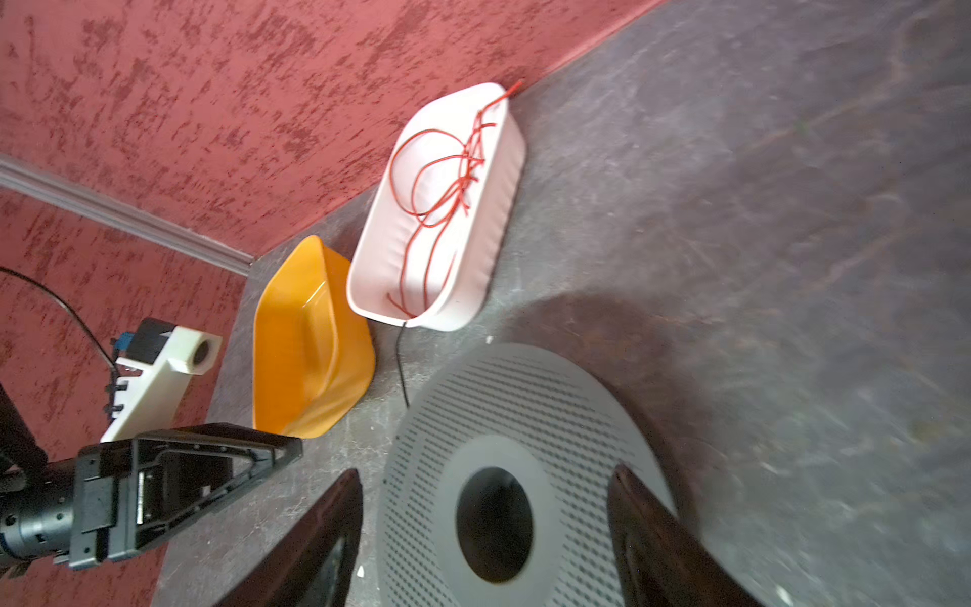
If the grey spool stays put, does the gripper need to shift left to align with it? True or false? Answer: false
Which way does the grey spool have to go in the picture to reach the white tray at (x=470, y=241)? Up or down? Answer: up
